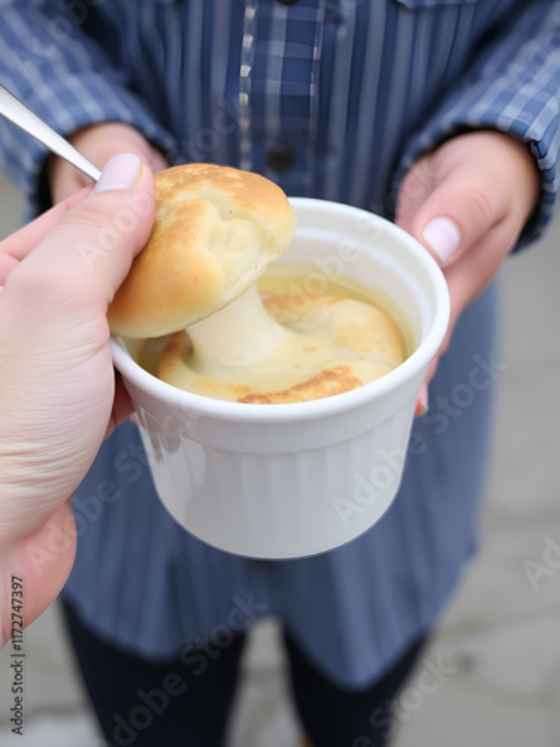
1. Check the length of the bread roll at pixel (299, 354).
6.8 centimetres.
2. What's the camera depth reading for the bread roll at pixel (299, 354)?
34.0 centimetres.
